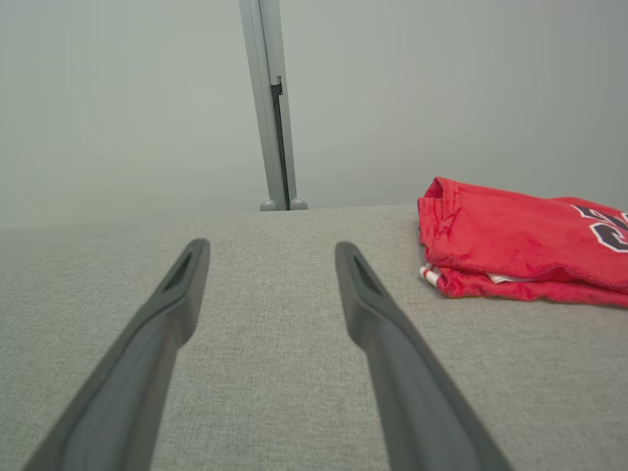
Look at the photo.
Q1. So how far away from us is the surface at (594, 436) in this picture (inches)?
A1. 7.2 inches

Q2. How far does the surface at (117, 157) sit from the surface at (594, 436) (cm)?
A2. 83.9 centimeters

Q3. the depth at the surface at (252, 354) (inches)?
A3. 8.9 inches

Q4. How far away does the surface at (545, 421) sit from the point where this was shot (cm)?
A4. 19.0 centimeters

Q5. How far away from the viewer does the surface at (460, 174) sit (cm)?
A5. 68.1 centimeters

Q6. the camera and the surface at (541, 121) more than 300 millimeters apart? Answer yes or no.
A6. Yes

